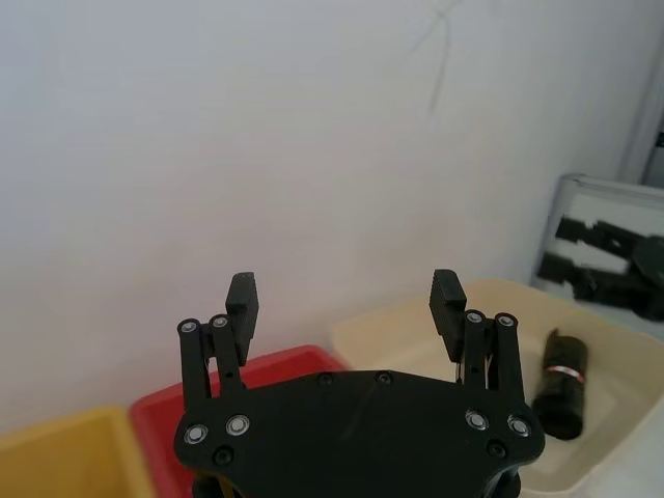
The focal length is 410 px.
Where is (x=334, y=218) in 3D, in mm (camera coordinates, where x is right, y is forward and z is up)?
(4, 463, 36)

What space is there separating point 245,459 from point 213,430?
1.3 cm

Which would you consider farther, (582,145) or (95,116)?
(582,145)

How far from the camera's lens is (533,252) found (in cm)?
82.6

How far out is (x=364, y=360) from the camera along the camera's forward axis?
0.51 m

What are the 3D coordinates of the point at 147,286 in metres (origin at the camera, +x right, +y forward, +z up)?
(-0.154, 0.343, -0.031)

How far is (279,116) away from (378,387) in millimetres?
315

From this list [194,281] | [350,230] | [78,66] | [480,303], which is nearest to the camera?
[78,66]

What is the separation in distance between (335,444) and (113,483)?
0.920ft

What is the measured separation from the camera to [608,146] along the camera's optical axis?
34.31 inches

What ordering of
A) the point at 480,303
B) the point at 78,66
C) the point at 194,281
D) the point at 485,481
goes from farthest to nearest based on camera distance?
the point at 480,303 → the point at 194,281 → the point at 78,66 → the point at 485,481

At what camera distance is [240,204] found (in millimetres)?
380

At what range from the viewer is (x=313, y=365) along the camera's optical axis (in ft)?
1.35

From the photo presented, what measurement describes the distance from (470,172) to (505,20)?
7.90 inches

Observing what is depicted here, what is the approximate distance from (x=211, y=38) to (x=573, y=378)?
49.9 centimetres

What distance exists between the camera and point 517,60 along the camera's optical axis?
22.54 inches

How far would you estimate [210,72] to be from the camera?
0.32 meters

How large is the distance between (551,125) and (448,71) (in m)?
0.30

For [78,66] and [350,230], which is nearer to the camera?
[78,66]

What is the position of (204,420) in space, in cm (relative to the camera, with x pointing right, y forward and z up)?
(-3.3, 10.6, -4.4)

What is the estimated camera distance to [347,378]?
0.12 m

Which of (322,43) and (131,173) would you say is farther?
(322,43)

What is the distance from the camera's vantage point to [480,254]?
699mm
